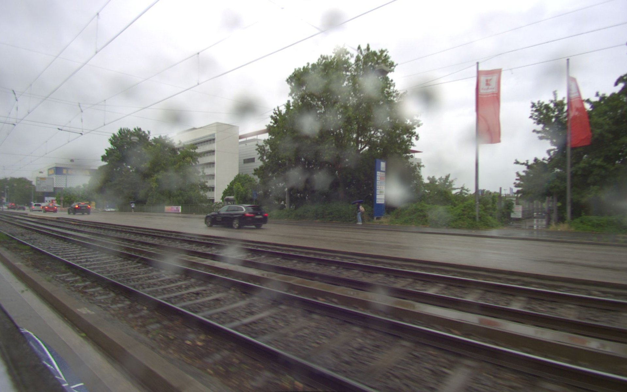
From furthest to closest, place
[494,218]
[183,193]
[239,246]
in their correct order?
[183,193]
[494,218]
[239,246]

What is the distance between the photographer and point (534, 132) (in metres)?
24.9

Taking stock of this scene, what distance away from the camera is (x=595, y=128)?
20187 mm

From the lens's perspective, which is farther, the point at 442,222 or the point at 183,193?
the point at 183,193

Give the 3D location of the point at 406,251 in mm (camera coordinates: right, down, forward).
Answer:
(3195, 1791, 10670)

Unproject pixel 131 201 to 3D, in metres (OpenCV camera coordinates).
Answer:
(-31.89, 1.11, 58.62)

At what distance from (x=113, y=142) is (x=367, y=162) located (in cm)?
5502

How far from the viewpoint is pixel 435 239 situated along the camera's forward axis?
49.2 ft

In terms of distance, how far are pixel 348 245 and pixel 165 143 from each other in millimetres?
55648

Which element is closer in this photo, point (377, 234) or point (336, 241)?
point (336, 241)

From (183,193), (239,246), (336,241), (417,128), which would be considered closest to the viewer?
(239,246)

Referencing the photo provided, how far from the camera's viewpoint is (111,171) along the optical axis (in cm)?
6064

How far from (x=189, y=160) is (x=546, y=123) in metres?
51.5

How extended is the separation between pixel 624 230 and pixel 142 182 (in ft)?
216

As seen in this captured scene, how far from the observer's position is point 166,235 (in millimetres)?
16080

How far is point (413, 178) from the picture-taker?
93.2 feet

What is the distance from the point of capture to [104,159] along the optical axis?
209 feet

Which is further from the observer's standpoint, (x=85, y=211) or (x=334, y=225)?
(x=85, y=211)

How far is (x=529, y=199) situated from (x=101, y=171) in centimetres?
6968

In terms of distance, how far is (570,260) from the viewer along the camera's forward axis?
9013 mm

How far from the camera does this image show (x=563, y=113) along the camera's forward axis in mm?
22185

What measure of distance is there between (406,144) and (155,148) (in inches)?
1843

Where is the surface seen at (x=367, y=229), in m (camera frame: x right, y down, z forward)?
(3.68, 2.11, 20.31)
